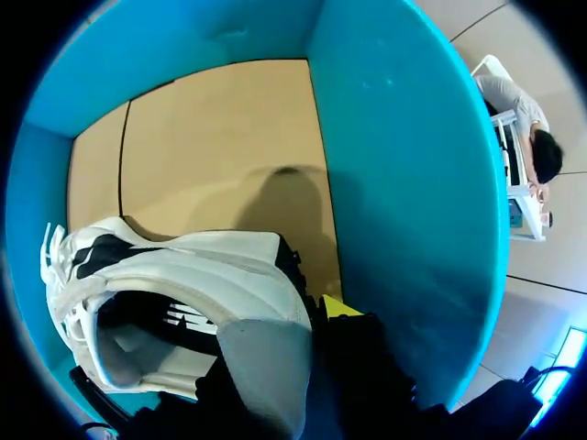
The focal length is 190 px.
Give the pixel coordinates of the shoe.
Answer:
(184,269)

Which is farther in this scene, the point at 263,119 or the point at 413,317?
the point at 263,119

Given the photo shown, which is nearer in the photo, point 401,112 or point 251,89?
point 401,112

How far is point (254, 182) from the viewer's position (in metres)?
0.15

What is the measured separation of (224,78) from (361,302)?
0.24 m

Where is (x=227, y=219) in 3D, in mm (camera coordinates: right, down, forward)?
(-64, -5, 148)

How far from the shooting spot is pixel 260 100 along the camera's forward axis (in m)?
0.15

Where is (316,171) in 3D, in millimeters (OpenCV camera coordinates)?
(9, -45, 159)

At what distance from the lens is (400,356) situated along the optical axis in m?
0.08

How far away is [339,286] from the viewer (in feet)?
0.55

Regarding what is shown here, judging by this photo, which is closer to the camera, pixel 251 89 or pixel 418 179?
pixel 418 179

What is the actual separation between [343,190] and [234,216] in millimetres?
88

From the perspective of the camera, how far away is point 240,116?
0.14 m

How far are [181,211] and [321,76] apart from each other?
0.17 metres

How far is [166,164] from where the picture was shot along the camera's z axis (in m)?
0.14

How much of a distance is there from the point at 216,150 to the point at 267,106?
0.06 m

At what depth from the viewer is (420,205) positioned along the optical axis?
0.07 metres

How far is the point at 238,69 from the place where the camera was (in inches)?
5.50
